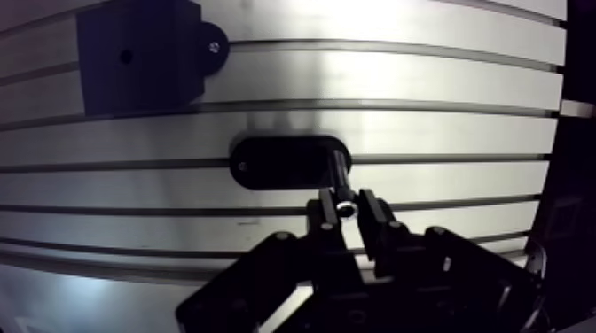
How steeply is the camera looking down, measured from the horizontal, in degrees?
68°
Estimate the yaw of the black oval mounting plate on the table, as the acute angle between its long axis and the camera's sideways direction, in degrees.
0°
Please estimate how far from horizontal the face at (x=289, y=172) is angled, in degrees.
10°
